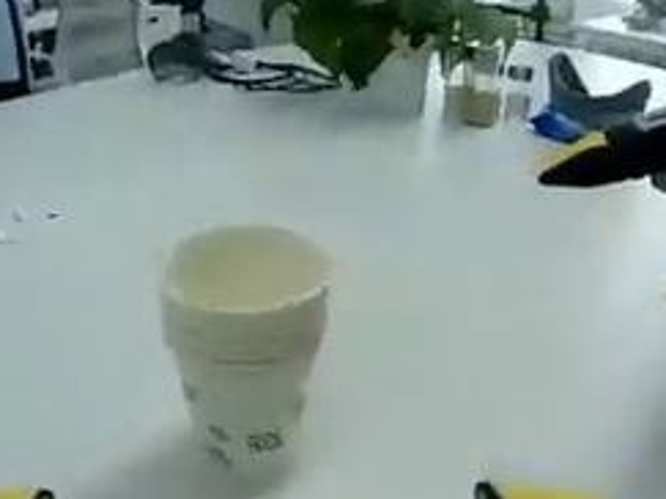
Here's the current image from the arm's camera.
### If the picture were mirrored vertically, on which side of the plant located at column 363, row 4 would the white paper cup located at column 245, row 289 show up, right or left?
left

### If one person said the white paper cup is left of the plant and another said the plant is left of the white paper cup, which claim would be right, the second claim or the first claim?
the first claim

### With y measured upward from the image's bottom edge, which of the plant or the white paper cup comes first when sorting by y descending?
the plant

